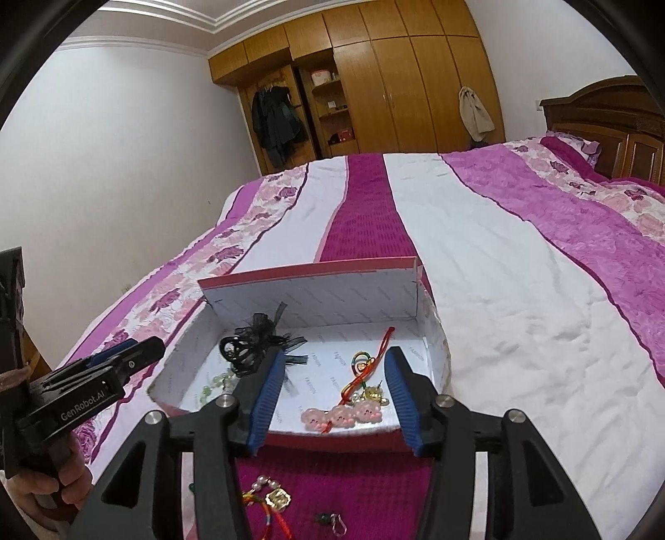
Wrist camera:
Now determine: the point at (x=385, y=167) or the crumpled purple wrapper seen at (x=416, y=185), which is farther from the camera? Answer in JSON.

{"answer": null}

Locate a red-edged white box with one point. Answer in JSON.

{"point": [316, 308]}

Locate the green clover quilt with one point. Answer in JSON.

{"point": null}

